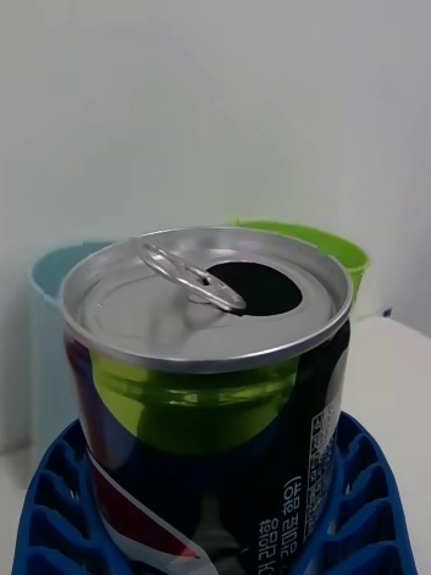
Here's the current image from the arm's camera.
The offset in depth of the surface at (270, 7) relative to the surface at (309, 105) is -10 centimetres.
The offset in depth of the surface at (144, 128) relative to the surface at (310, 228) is -18 centimetres.
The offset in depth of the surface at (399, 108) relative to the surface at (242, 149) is 16 centimetres.
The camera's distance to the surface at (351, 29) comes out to 56 centimetres.
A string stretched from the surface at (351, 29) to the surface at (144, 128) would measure 31 centimetres.
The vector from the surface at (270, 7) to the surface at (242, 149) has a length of 15 centimetres.
